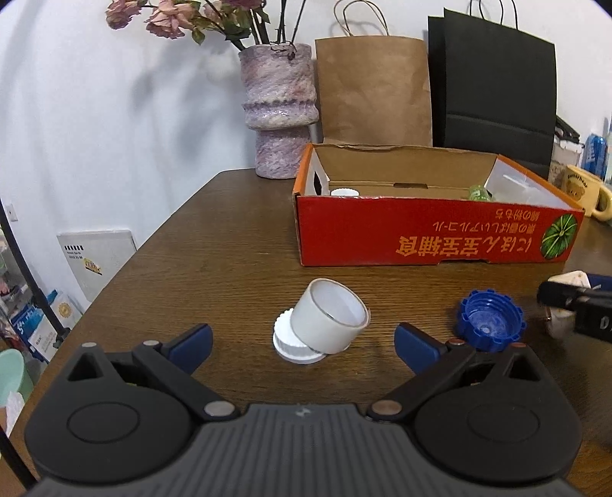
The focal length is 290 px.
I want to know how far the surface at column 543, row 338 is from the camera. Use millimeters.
160 millimeters
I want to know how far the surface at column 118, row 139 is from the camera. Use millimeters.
576 millimeters
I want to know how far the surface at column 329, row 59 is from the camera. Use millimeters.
424 millimeters
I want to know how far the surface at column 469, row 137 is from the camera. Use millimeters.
399 millimeters
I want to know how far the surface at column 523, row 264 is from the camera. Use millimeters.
241 millimeters
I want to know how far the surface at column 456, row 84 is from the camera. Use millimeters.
359 millimeters
